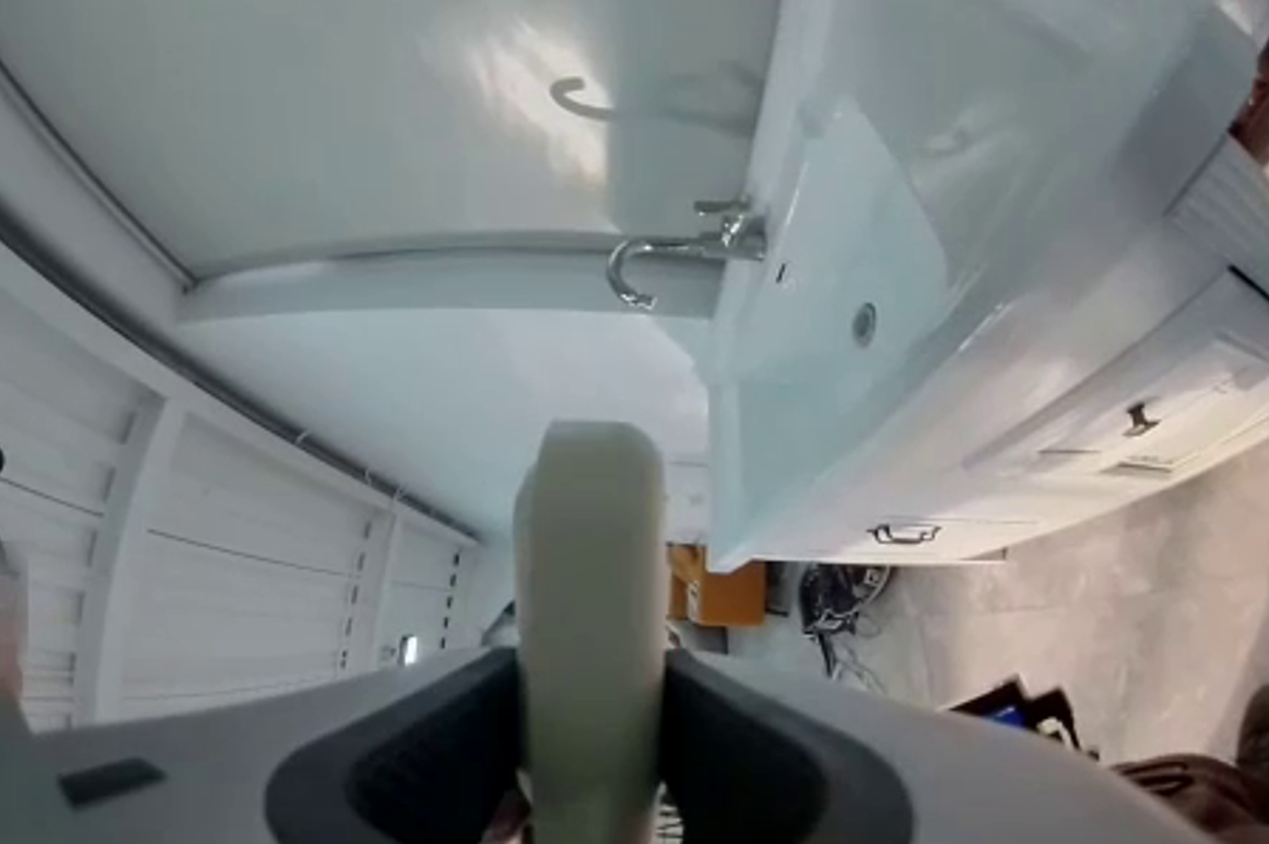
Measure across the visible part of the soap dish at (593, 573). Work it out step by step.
Real size ≈ 3.5 cm
Edge pixels: (516, 645), (667, 645)
Size in the image = 667 − 516 = 151 px
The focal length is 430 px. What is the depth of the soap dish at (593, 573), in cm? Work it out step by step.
Depth = focal length × real size ÷ size in the image = 430 × 3.5 ÷ 151 = 10.0 cm
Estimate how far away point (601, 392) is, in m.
1.308
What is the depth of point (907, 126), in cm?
27.2
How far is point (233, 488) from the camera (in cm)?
177.1
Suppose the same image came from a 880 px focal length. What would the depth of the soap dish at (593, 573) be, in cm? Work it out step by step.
Depth = focal length × real size ÷ size in the image = 880 × 3.5 ÷ 151 = 20.4 cm
